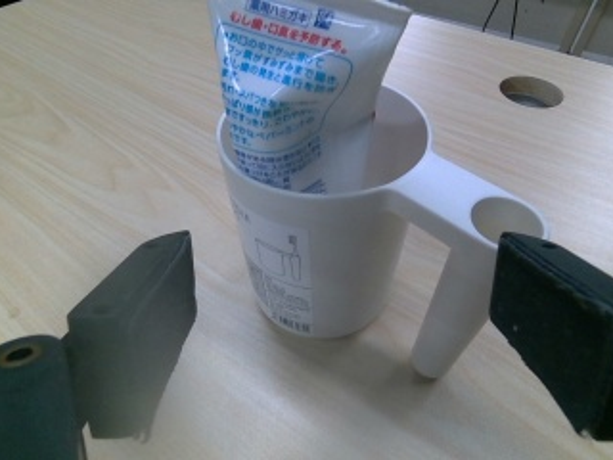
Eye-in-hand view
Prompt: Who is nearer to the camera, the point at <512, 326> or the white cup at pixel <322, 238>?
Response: point at <512, 326>

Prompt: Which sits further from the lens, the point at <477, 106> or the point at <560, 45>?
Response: point at <560, 45>

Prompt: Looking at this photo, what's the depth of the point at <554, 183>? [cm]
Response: 27.4

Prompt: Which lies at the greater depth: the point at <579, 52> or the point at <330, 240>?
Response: point at <579, 52>

